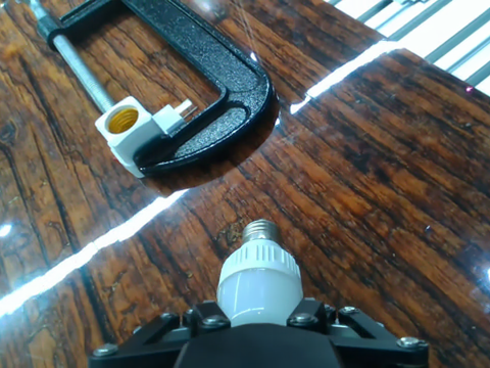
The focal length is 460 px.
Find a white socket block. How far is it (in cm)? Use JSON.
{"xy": [125, 142], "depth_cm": 35.9}
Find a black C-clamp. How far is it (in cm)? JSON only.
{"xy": [199, 137], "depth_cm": 37.6}
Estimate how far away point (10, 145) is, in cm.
45.8
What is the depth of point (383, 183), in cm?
32.9
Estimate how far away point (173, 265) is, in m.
0.34
